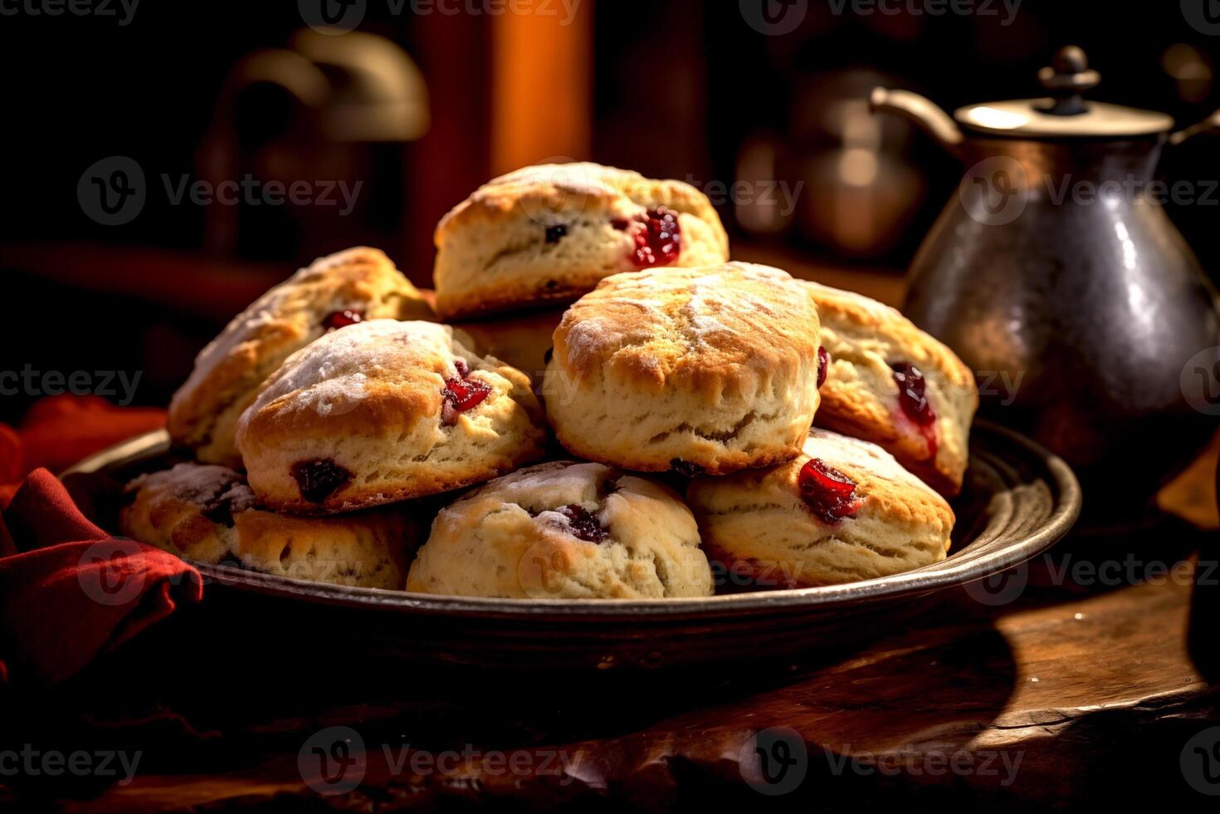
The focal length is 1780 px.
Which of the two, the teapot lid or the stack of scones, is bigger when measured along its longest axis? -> the stack of scones
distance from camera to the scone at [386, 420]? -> 451 millimeters
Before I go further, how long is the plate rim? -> 240 millimeters
